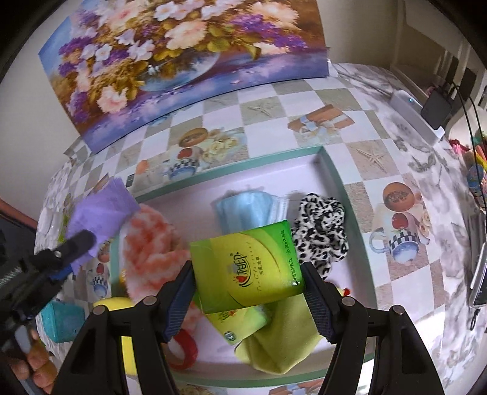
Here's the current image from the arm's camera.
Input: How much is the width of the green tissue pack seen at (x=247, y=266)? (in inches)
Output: ~2.4 inches
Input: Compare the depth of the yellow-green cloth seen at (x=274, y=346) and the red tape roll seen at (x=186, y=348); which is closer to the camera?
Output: the yellow-green cloth
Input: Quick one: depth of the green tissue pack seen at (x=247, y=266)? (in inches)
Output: ~4.1 inches
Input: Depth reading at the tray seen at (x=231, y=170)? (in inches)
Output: ~8.4 inches
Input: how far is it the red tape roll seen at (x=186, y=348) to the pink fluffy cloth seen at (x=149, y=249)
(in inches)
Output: ~4.5 inches
